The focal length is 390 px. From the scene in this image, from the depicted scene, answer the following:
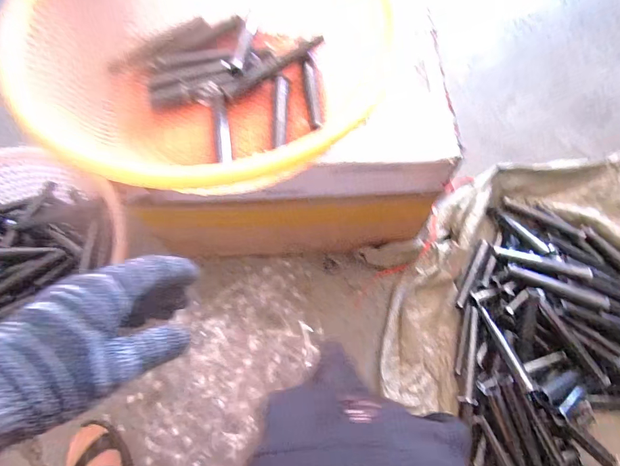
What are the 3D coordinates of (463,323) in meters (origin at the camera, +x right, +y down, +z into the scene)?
(0.263, 0.155, 0.663)

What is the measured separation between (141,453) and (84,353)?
19.99 inches

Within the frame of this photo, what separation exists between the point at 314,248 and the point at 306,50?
34.1 centimetres

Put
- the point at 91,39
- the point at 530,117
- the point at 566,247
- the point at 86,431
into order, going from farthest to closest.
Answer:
the point at 530,117
the point at 566,247
the point at 86,431
the point at 91,39

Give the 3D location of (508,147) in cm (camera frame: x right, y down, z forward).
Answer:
(43.0, -18.4, 83.6)

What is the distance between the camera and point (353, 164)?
48.6 centimetres

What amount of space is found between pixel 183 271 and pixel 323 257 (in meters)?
0.462

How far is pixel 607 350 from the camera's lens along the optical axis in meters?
0.608

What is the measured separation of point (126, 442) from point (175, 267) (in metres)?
0.492

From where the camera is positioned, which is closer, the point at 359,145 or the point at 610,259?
the point at 359,145

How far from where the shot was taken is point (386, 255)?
0.684m

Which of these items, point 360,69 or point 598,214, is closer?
point 360,69

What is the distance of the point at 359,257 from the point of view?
0.701 m

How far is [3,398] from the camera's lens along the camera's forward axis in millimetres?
182

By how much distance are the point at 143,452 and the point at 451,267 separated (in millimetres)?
587

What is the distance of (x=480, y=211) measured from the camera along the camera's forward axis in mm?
699

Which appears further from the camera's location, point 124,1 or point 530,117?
point 530,117

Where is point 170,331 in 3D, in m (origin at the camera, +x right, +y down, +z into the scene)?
(-0.091, 0.064, 0.253)

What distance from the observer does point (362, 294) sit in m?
0.704

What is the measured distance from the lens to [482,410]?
60.0 centimetres

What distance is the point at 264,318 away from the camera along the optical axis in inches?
25.51

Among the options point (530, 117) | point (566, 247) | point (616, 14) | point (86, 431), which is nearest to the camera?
point (86, 431)

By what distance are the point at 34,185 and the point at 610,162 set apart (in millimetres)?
1144
